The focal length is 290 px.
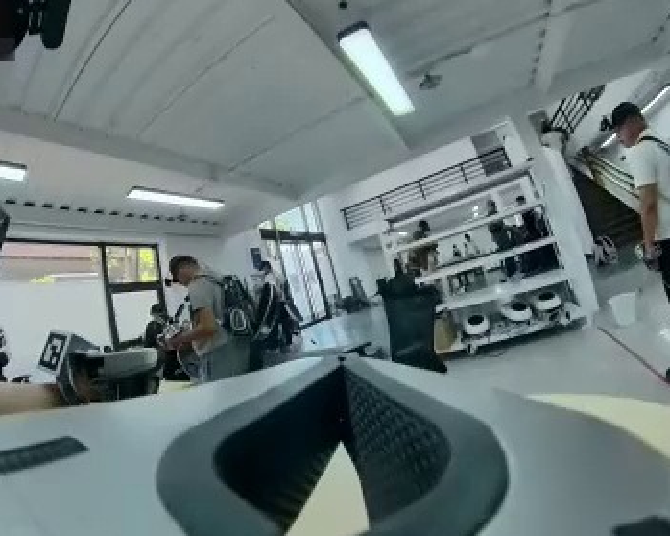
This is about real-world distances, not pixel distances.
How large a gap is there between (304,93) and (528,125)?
8.964ft

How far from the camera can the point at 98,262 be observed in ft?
11.899

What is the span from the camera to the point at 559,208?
2.811 metres

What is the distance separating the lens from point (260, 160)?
322.3cm

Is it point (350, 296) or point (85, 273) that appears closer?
point (85, 273)

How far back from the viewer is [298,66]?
1861 mm

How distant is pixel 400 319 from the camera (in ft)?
6.984

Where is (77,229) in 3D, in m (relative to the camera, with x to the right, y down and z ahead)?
(-3.577, -0.382, 3.267)

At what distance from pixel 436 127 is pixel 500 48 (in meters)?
1.400

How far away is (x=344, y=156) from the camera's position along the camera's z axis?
12.114 feet

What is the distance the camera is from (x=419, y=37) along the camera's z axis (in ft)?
5.818

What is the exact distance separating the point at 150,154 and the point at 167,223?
2306mm

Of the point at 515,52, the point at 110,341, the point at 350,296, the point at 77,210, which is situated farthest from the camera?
the point at 350,296

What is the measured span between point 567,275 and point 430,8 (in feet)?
10.124

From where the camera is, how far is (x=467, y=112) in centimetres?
315.7

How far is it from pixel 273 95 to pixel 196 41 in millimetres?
832

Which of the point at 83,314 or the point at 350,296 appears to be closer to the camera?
the point at 83,314

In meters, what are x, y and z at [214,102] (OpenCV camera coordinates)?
(-1.012, -1.320, 2.029)

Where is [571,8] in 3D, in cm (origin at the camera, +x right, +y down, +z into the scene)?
(191.5, -195.8, 132.6)

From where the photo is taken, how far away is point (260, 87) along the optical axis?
1989 millimetres

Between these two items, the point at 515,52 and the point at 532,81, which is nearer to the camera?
the point at 515,52

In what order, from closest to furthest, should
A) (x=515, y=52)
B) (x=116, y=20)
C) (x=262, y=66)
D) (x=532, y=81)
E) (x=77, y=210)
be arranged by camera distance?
(x=116, y=20) → (x=262, y=66) → (x=515, y=52) → (x=532, y=81) → (x=77, y=210)

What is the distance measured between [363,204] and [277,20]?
155.20 inches
